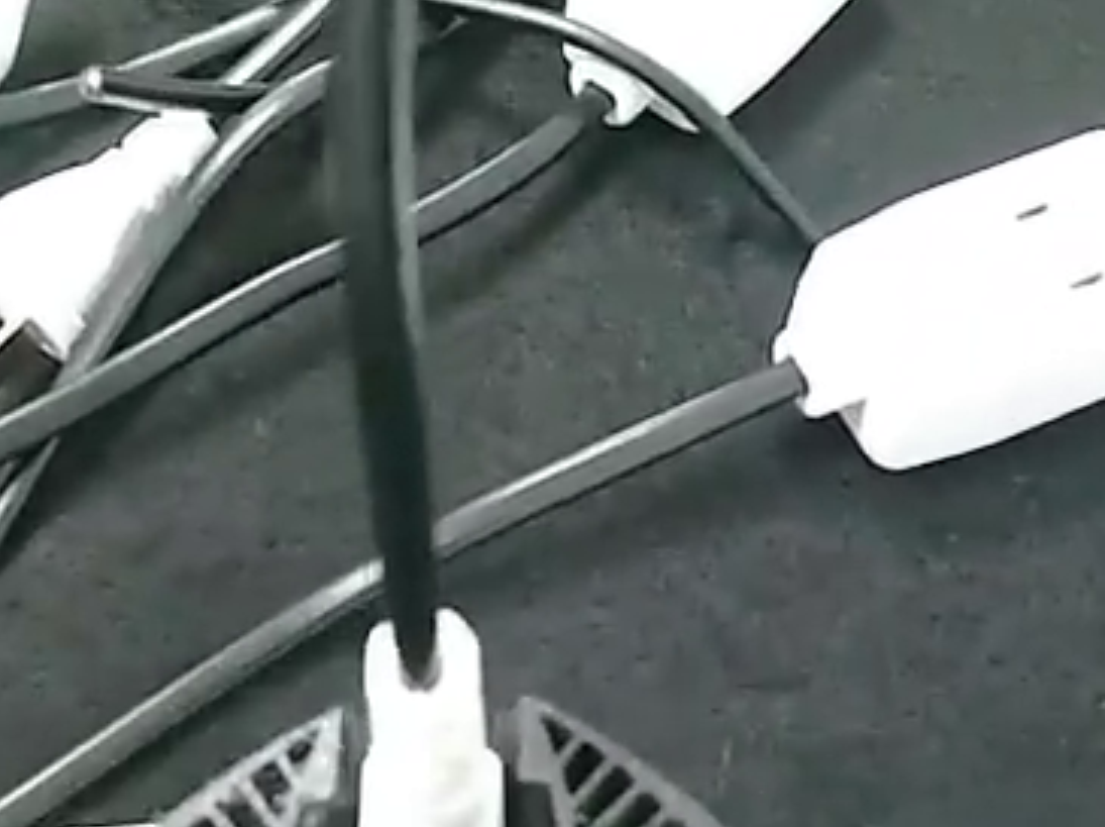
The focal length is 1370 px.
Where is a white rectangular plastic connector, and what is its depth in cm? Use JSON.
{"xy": [1042, 283], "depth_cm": 16.9}
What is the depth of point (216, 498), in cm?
17.6
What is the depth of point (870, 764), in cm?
16.2
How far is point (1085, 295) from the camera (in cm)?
16.9
